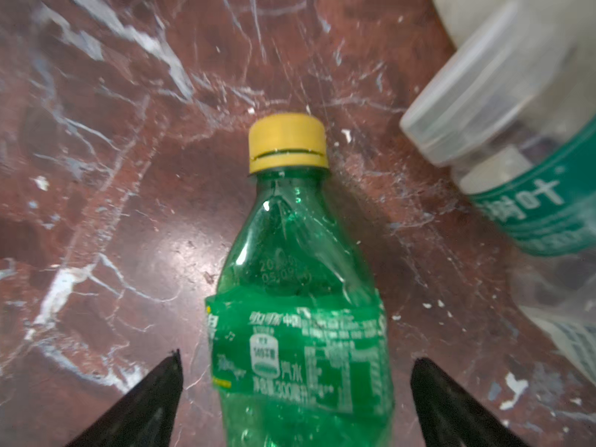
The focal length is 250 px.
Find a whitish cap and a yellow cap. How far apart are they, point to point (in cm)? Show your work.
Whitish cap: at (460, 111), depth ~ 6.6 cm
Yellow cap: at (287, 142), depth ~ 8.7 cm
Offset in the image plane ~ 4.6 cm
Depth offset = 8.7 - 6.6 = 2.1 cm
Total distance = sqrt(offset in the image plane**2 + depth offset**2) = sqrt(4.6**2 + 2.1**2) = 5.1 cm
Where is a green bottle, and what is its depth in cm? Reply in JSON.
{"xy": [301, 310], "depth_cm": 7.9}
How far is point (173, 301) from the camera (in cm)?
12.4
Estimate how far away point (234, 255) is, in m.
0.097
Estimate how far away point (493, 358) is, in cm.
11.6
